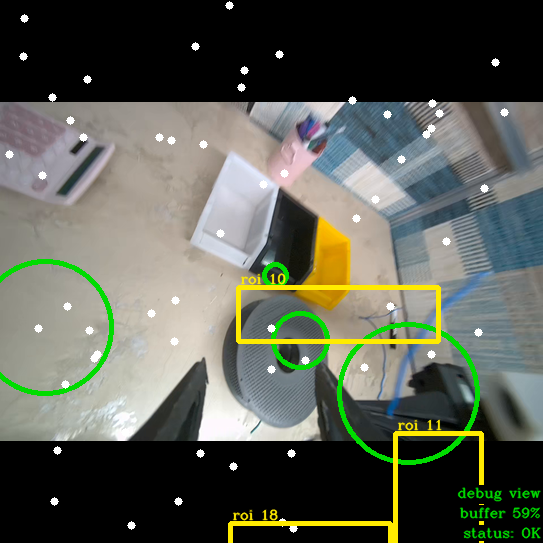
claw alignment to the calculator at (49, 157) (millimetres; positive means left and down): (291, -95)
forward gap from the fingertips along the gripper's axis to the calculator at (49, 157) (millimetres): 243
